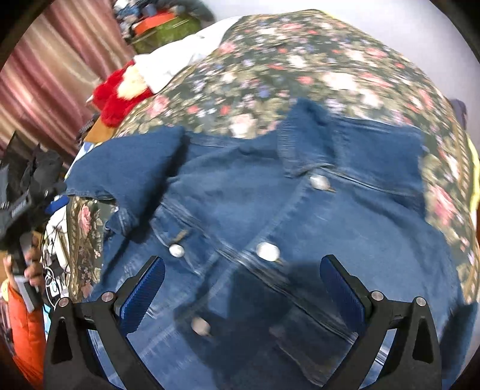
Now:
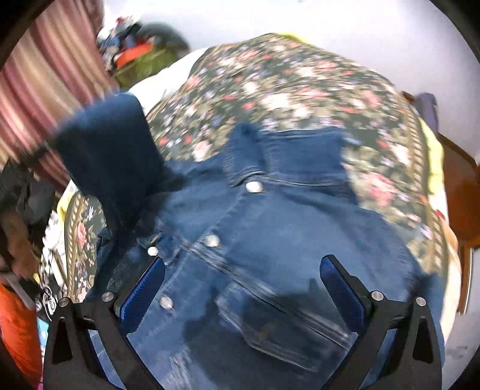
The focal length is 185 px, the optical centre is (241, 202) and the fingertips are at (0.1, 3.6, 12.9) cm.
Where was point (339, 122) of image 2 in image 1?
[408, 120]
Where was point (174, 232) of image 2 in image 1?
[208, 229]
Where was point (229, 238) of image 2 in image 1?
[290, 249]
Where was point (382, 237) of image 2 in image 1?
[444, 259]
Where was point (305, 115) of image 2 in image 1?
[376, 104]
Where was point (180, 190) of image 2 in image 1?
[216, 174]
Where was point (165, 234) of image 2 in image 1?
[195, 230]
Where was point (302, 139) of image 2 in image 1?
[380, 134]
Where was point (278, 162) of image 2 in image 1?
[350, 156]
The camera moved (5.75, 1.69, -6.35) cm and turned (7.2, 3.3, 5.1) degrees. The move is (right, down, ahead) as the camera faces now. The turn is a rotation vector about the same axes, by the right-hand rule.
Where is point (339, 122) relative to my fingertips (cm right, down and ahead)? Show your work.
Match in image 1: (408, 120)
Lens distortion: too large to triangulate
Depth: about 25.1 cm
Right of the camera: about 15.9 cm
Down from the camera: about -13.1 cm
From the fingertips = (right, down, depth) - fingertips = (15.9, -13.1, 25.1) - (0.1, 3.6, 12.9) = (15.8, -16.7, 12.2) cm
Would closing now pinch that exact spot? no
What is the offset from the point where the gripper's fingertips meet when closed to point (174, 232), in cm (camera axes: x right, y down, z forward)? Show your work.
Match in image 1: (208, 229)
Lens distortion: too large to triangulate
Depth: about 27.7 cm
Right of the camera: about -10.6 cm
Down from the camera: about 4.8 cm
From the fingertips = (right, down, depth) - fingertips = (-10.6, 4.8, 27.7) - (0.1, 3.6, 12.9) = (-10.7, 1.2, 14.8) cm
Would closing now pinch that exact spot? no
